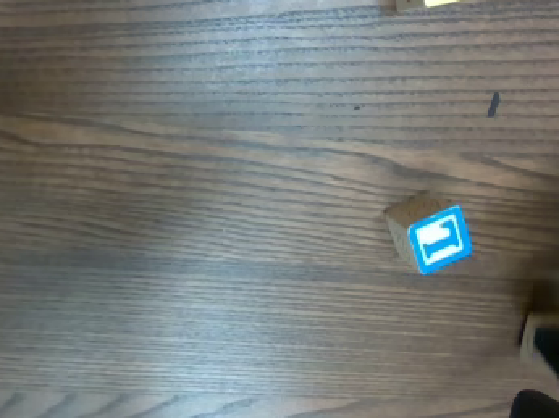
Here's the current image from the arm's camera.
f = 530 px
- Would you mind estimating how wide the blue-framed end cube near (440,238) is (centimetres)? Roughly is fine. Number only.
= 3
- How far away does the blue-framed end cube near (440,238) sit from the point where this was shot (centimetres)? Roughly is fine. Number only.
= 28
